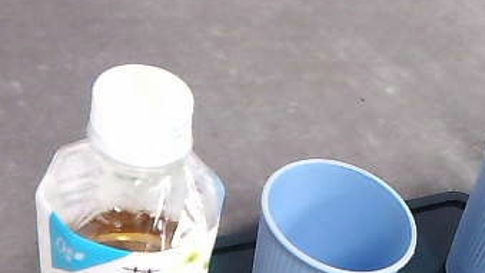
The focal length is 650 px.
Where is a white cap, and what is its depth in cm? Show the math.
Location: (142, 105)
Endpoints: (138, 166), (142, 65)
Apparent span = sqrt((142 - 138)**2 + (166 - 65)**2) = 101 px
Actual span ~ 3.3 cm
Distance = focal length * actual span / apparent span = 650 * 3.3 / 101 = 21.2 cm
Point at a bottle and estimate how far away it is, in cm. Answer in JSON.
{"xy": [129, 203], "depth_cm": 21.0}
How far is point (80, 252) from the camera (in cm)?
21.0
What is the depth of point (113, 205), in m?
0.21
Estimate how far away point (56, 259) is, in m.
0.22
